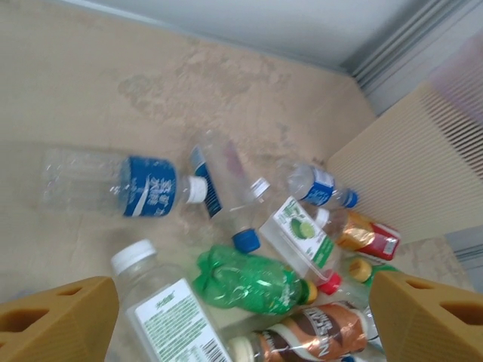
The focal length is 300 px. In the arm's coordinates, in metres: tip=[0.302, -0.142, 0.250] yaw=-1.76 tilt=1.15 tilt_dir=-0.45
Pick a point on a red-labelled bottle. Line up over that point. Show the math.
Red-labelled bottle: at (367, 235)
Going straight down, the gripper lands at: (108, 348)
Gap right in the picture ≈ 0.312 m
Gap up in the picture ≈ 0.157 m
Picture right, in the arm's axes = (cos(yaw), sin(yaw)) = (cos(-1.76), sin(-1.76)) = (-0.188, -0.982)
Picture up, in the arm's axes = (-sin(yaw), cos(yaw)) = (0.982, -0.188)
Move = gap right × picture right + gap up × picture up = 0.312 × (-0.188, -0.982) + 0.157 × (0.982, -0.188) = (0.096, -0.336) m
New position = tip + move = (0.302, -0.142) + (0.096, -0.336) = (0.398, -0.478) m
Length of the move = √(0.096² + (-0.336)²) = 0.349 m
Already lined up (within 0.02 m)? 0.349 ≥ 0.02, so no
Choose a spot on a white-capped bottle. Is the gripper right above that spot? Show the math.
White-capped bottle: at (170, 313)
Going straight down, the gripper lands at: (108, 348)
Gap right in the picture ≈ 0.039 m
Gap up in the picture ≈ 0.027 m
Picture right, in the arm's axes = (cos(yaw), sin(yaw)) = (cos(-1.76), sin(-1.76)) = (-0.188, -0.982)
Picture up, in the arm's axes = (-sin(yaw), cos(yaw)) = (0.982, -0.188)
Move = gap right × picture right + gap up × picture up = 0.039 × (-0.188, -0.982) + 0.027 × (0.982, -0.188) = (0.019, -0.043) m
New position = tip + move = (0.302, -0.142) + (0.019, -0.043) = (0.321, -0.185) m
Length of the move = √(0.019² + (-0.043)²) = 0.047 m
Lined up (within 0.02 m)? 0.047 ≥ 0.02, so no
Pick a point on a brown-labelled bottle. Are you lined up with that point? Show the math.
Brown-labelled bottle: at (302, 335)
Going straight down, the gripper lands at: (108, 348)
Gap right in the picture ≈ 0.182 m
Gap up in the picture ≈ 0.019 m
Picture right, in the arm's axes = (cos(yaw), sin(yaw)) = (cos(-1.76), sin(-1.76)) = (-0.188, -0.982)
Picture up, in the arm's axes = (-sin(yaw), cos(yaw)) = (0.982, -0.188)
Move = gap right × picture right + gap up × picture up = 0.182 × (-0.188, -0.982) + 0.019 × (0.982, -0.188) = (-0.016, -0.182) m
New position = tip + move = (0.302, -0.142) + (-0.016, -0.182) = (0.286, -0.324) m
Length of the move = √((-0.016)² + (-0.182)²) = 0.183 m
Lined up (within 0.02 m)? 0.183 ≥ 0.02, so no
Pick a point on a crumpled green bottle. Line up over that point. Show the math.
Crumpled green bottle: at (249, 280)
Going straight down, the gripper lands at: (108, 348)
Gap right in the picture ≈ 0.109 m
Gap up in the picture ≈ 0.062 m
Picture right, in the arm's axes = (cos(yaw), sin(yaw)) = (cos(-1.76), sin(-1.76)) = (-0.188, -0.982)
Picture up, in the arm's axes = (-sin(yaw), cos(yaw)) = (0.982, -0.188)
Move = gap right × picture right + gap up × picture up = 0.109 × (-0.188, -0.982) + 0.062 × (0.982, -0.188) = (0.040, -0.119) m
New position = tip + move = (0.302, -0.142) + (0.040, -0.119) = (0.342, -0.261) m
Length of the move = √(0.040² + (-0.119)²) = 0.126 m
Already lined up (within 0.02 m)? 0.126 ≥ 0.02, so no
